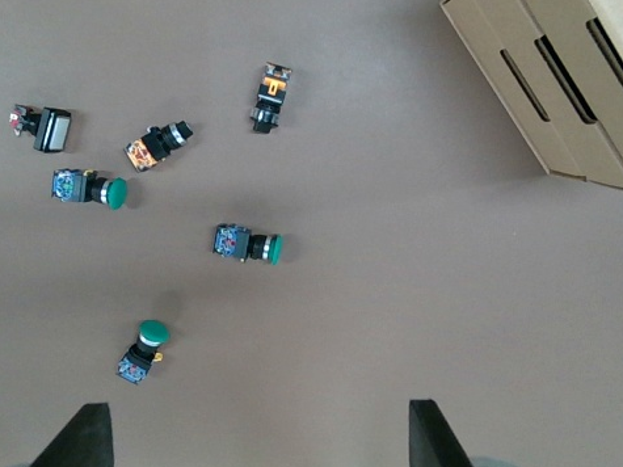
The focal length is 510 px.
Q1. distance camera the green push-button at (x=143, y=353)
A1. ~64cm

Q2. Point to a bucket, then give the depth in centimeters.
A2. I can't tell, because I don't see any bucket.

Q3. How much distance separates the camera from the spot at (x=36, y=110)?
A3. ~59cm

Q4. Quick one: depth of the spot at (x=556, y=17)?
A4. ~39cm

